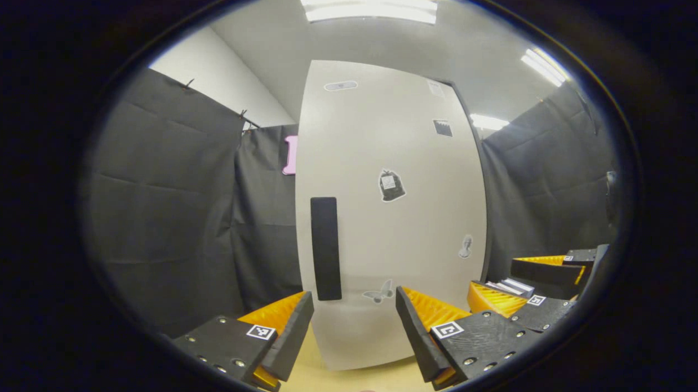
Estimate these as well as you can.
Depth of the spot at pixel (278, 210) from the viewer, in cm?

~93.2 cm

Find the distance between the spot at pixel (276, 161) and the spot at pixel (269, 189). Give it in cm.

~22.3 cm

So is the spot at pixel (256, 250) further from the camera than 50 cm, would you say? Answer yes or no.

yes

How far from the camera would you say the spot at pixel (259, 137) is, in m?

~1.114 m

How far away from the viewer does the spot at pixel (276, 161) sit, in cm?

~104.8 cm

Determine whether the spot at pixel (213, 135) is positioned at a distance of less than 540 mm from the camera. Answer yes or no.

no

